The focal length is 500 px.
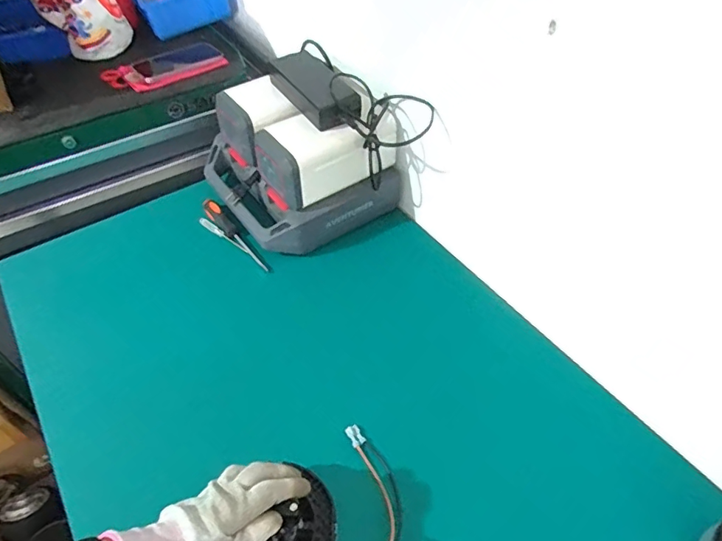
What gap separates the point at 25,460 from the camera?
3.744 ft

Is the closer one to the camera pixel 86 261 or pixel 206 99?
pixel 86 261

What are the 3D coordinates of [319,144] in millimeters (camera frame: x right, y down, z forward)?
(-59, -178, 702)

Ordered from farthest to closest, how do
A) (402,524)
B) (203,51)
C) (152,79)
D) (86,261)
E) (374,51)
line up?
1. (374,51)
2. (203,51)
3. (152,79)
4. (86,261)
5. (402,524)

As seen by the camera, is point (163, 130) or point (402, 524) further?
point (163, 130)

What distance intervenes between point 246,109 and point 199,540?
57.0 centimetres

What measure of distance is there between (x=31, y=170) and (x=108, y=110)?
157 mm

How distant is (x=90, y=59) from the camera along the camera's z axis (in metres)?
0.914

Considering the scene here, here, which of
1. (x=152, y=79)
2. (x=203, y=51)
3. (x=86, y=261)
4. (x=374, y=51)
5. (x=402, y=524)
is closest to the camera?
(x=402, y=524)

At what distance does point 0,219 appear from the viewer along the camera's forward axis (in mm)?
816

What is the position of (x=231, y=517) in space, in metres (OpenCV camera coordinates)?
(-0.106, 0.202, 0.406)

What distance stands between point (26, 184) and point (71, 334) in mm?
268

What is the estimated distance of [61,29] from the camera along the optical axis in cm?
88.7

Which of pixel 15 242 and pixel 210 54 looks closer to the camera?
pixel 15 242

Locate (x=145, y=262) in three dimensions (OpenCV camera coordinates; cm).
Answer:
(-35.3, -1.4, 80.8)

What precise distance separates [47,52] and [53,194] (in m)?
0.273

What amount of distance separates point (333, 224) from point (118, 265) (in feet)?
1.162

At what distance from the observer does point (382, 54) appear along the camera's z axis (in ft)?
3.533

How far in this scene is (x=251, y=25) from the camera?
1.052 metres

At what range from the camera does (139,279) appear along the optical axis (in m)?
0.799

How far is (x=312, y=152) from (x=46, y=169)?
46.1 cm

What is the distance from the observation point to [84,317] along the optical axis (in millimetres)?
760

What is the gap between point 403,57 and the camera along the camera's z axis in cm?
108.9
